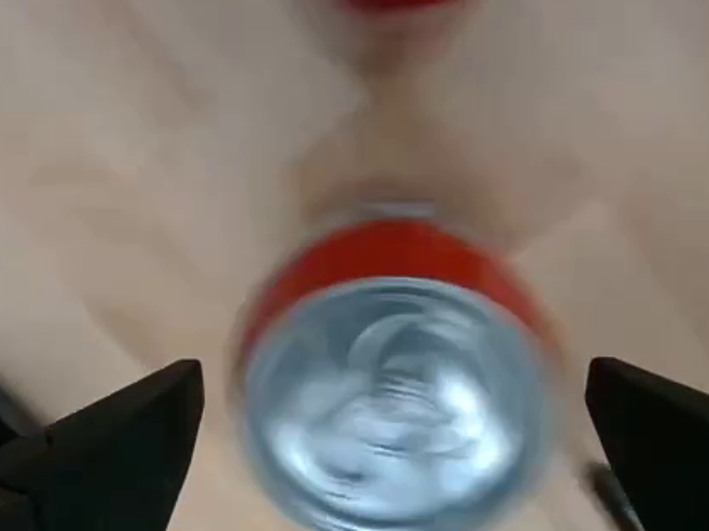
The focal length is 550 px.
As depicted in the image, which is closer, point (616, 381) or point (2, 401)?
point (616, 381)

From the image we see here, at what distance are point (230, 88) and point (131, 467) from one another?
0.153 m

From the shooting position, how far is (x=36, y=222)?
212 mm

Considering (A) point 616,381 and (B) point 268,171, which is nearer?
(A) point 616,381

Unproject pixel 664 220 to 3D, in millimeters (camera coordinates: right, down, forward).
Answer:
(115, -17, 205)

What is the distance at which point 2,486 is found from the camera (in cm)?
5.8

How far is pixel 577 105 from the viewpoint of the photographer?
19.6 cm

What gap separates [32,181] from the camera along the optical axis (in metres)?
0.209

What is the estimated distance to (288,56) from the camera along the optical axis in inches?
7.68

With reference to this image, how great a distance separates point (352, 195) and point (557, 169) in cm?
7.5

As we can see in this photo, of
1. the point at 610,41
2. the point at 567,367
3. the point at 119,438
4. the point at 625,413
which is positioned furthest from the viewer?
the point at 567,367

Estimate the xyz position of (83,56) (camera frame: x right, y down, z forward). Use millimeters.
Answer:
(-97, -75, 197)

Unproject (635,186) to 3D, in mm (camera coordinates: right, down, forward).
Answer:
(103, -29, 202)

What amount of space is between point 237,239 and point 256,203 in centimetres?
1.6

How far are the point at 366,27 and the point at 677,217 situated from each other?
13.3cm

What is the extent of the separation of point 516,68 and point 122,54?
140mm

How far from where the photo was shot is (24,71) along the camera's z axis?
199 millimetres

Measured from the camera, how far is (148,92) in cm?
19.9

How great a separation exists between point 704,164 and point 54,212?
243mm

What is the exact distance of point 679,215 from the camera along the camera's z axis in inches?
8.03

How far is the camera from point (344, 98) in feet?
0.650

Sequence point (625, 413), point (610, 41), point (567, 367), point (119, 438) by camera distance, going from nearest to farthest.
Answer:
point (119, 438)
point (625, 413)
point (610, 41)
point (567, 367)

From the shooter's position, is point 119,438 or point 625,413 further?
point 625,413
